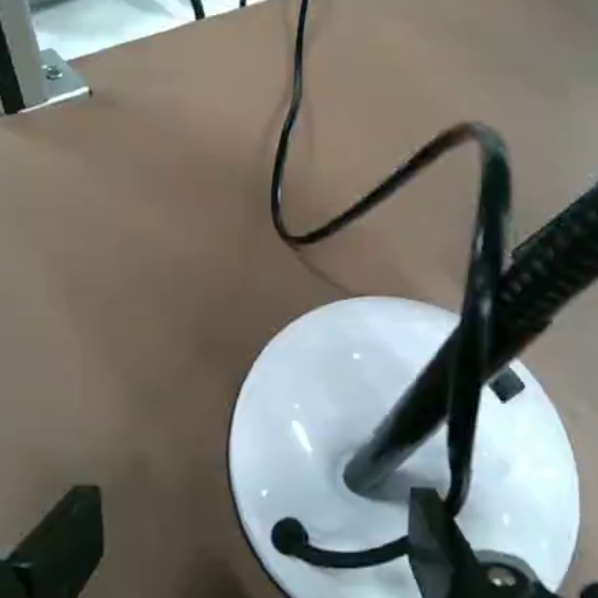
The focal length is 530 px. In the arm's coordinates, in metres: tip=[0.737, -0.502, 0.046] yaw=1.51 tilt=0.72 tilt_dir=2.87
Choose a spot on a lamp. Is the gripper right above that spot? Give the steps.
Lamp: at (401, 460)
Spot straight below the gripper: (246, 523)
Gap right in the picture: about 0.041 m
Gap up in the picture: about 0.011 m
Picture right, in the arm's axes = (cos(yaw), sin(yaw)) = (cos(1.51), sin(1.51)) = (0.061, 0.998)
Picture up, in the arm's axes = (-sin(yaw), cos(yaw)) = (-0.998, 0.061)
Move = gap right * picture right + gap up * picture up = 0.041 * (0.061, 0.998) + 0.011 * (-0.998, 0.061) = (-0.008, 0.042) m
Target = tip + move = (0.737, -0.502) + (-0.008, 0.042) = (0.729, -0.460) m
Distance to move = sqrt((-0.008)^2 + 0.042^2) = 0.043 m
Lined up (within 0.02 m)? 0.043 >= 0.02, so no
